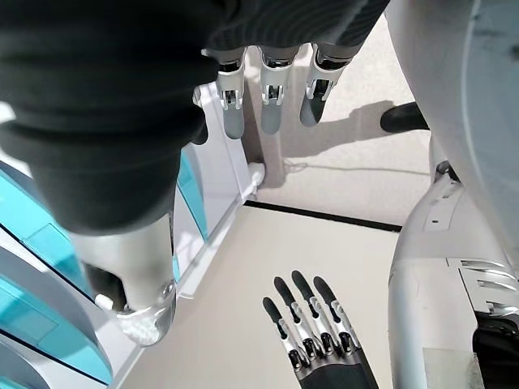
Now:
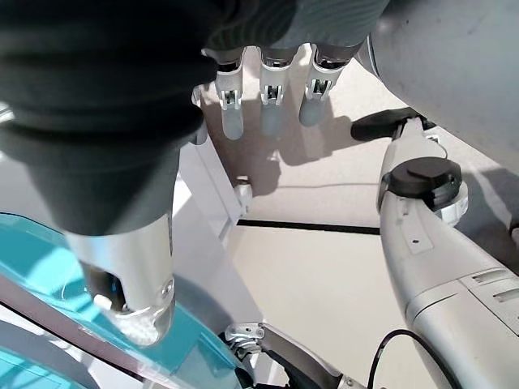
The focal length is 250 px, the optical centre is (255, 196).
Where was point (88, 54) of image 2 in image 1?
on the gripper
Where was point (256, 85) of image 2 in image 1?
hidden
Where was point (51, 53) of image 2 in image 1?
on the gripper
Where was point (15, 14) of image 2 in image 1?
on the gripper
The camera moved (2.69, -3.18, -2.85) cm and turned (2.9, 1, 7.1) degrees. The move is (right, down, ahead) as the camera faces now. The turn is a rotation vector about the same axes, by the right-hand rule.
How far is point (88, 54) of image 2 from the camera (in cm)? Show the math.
In image 1: it moves with the camera, so can't triangulate
Depth ≈ 4.3 cm
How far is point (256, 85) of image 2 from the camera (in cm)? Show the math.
In image 1: hidden, so can't triangulate
Depth ≈ 76.9 cm
